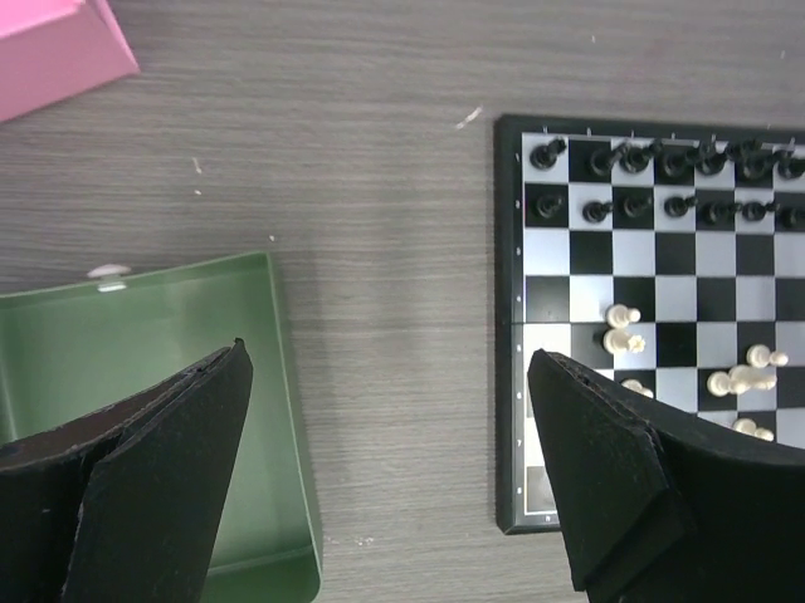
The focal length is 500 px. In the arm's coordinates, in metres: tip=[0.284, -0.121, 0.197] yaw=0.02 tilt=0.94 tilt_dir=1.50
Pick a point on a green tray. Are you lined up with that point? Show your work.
Green tray: at (84, 346)
Going straight down, the gripper lands at: (359, 347)
Error right in the image ≈ -0.174 m
Error up in the image ≈ 0.001 m
Image right, in the arm's axes = (cos(yaw), sin(yaw)) = (cos(0.02), sin(0.02)) = (1.000, 0.020)
Image up, in the arm's axes = (-sin(yaw), cos(yaw)) = (-0.020, 1.000)
Move = error right × image right + error up × image up = -0.174 × (1.000, 0.020) + 0.001 × (-0.020, 1.000) = (-0.174, -0.002) m
New position = tip + move = (0.284, -0.121) + (-0.174, -0.002) = (0.110, -0.123) m
Distance to move = √((-0.174)² + (-0.002)²) = 0.174 m
Lined up (within 0.02 m)? 0.174 ≥ 0.02, so no
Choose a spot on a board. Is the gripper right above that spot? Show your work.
Board: at (717, 289)
Going straight down, the gripper lands at: (359, 347)
Error right in the image ≈ 0.251 m
Error up in the image ≈ 0.040 m
Image right, in the arm's axes = (cos(yaw), sin(yaw)) = (cos(0.02), sin(0.02)) = (1.000, 0.020)
Image up, in the arm's axes = (-sin(yaw), cos(yaw)) = (-0.020, 1.000)
Move = error right × image right + error up × image up = 0.251 × (1.000, 0.020) + 0.040 × (-0.020, 1.000) = (0.250, 0.045) m
New position = tip + move = (0.284, -0.121) + (0.250, 0.045) = (0.534, -0.076) m
Distance to move = √(0.250² + 0.045²) = 0.254 m
Lined up (within 0.02 m)? 0.254 ≥ 0.02, so no
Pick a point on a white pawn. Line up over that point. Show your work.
White pawn: at (621, 317)
Going straight down, the gripper lands at: (359, 347)
Error right in the image ≈ 0.171 m
Error up in the image ≈ 0.020 m
Image right, in the arm's axes = (cos(yaw), sin(yaw)) = (cos(0.02), sin(0.02)) = (1.000, 0.020)
Image up, in the arm's axes = (-sin(yaw), cos(yaw)) = (-0.020, 1.000)
Move = error right × image right + error up × image up = 0.171 × (1.000, 0.020) + 0.020 × (-0.020, 1.000) = (0.171, 0.023) m
New position = tip + move = (0.284, -0.121) + (0.171, 0.023) = (0.455, -0.098) m
Distance to move = √(0.171² + 0.023²) = 0.173 m
Lined up before the move (within 0.02 m)? 0.173 ≥ 0.02, so no
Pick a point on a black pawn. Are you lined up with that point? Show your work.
Black pawn: at (544, 156)
Going straight down, the gripper lands at: (359, 347)
Error right in the image ≈ 0.117 m
Error up in the image ≈ 0.125 m
Image right, in the arm's axes = (cos(yaw), sin(yaw)) = (cos(0.02), sin(0.02)) = (1.000, 0.020)
Image up, in the arm's axes = (-sin(yaw), cos(yaw)) = (-0.020, 1.000)
Move = error right × image right + error up × image up = 0.117 × (1.000, 0.020) + 0.125 × (-0.020, 1.000) = (0.115, 0.127) m
New position = tip + move = (0.284, -0.121) + (0.115, 0.127) = (0.399, 0.006) m
Distance to move = √(0.115² + 0.127²) = 0.171 m
Lined up (within 0.02 m)? 0.171 ≥ 0.02, so no
